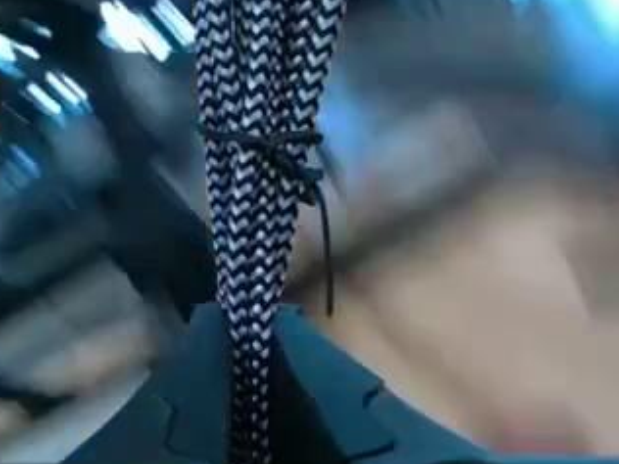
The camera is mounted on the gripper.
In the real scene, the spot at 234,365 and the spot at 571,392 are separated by 17 inches, point to point.
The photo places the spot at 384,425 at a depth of 3 inches.
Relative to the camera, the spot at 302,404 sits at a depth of 3 inches.
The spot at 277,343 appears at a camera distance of 4 inches.
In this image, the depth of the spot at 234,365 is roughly 3 inches.
